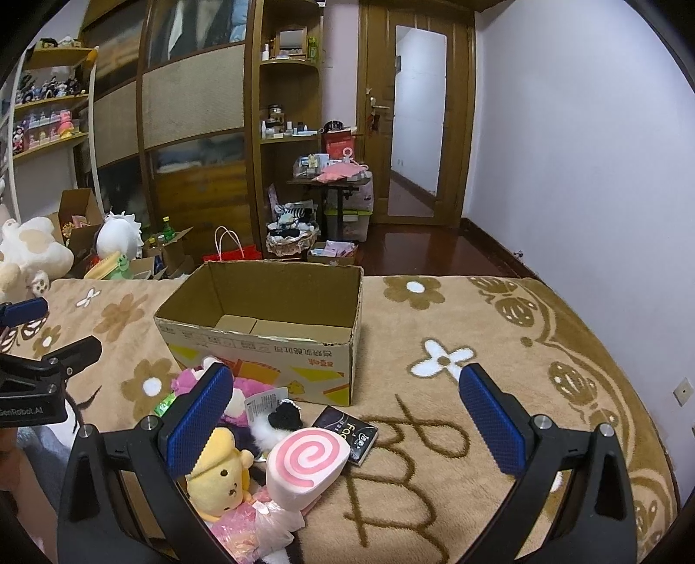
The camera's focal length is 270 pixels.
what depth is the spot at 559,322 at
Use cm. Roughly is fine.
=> Approx. 42 centimetres
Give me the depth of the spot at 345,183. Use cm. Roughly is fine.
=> Approx. 121 centimetres
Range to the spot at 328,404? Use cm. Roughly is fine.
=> Approx. 30 centimetres
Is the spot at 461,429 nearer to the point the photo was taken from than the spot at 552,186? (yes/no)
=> Yes
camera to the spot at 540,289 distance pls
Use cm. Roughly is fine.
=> Approx. 53 centimetres
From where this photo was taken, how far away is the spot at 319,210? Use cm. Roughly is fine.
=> Approx. 163 centimetres
